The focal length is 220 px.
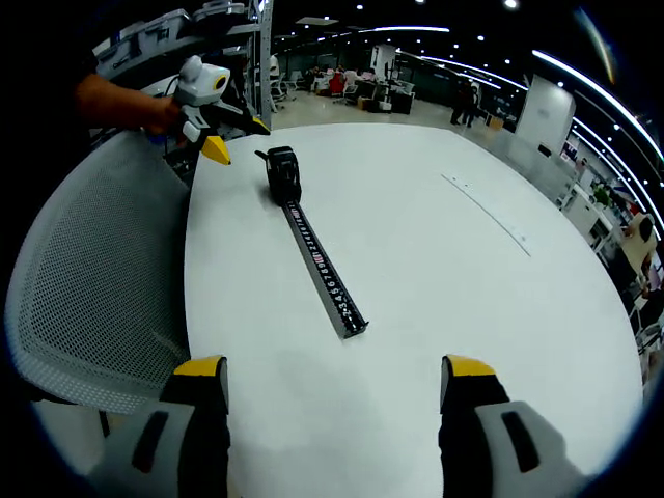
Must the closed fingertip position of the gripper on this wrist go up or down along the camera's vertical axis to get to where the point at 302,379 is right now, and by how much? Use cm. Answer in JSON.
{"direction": "down", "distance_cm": 5.6}

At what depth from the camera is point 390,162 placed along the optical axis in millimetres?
505

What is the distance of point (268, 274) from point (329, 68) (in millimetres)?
6569

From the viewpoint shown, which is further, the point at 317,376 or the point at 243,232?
the point at 243,232

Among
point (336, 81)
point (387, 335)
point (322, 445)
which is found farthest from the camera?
point (336, 81)

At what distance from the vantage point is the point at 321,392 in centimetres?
17.9

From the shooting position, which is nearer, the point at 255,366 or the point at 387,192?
the point at 255,366

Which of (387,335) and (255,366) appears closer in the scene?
(255,366)

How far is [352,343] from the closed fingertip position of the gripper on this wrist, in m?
0.095

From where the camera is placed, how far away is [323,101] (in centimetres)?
430.8

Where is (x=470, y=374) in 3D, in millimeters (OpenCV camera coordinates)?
(52, 45, 64)

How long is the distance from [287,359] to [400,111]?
547.3cm

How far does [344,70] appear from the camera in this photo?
14.264 ft

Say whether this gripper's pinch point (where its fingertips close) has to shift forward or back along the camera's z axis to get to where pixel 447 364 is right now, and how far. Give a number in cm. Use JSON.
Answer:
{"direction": "back", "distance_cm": 5.1}

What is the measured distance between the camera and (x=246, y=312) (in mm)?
227

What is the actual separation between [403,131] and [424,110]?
18.302 ft

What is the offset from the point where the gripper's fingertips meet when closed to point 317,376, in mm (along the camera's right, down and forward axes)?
(-21, 54, 65)

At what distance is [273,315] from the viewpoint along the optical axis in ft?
0.751

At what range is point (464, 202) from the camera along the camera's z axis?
16.46 inches

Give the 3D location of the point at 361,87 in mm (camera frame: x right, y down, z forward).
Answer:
(586, -3849, 3887)

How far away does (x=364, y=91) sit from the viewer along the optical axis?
153.94 inches

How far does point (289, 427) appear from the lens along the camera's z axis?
0.153 metres

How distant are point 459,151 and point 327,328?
811 millimetres

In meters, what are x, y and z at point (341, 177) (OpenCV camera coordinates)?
(0.012, -0.161, 0.429)

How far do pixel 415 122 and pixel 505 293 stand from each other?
15.300ft

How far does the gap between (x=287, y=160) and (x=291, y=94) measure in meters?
6.126

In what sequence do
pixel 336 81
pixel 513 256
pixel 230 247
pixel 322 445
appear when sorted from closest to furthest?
pixel 322 445 < pixel 230 247 < pixel 513 256 < pixel 336 81
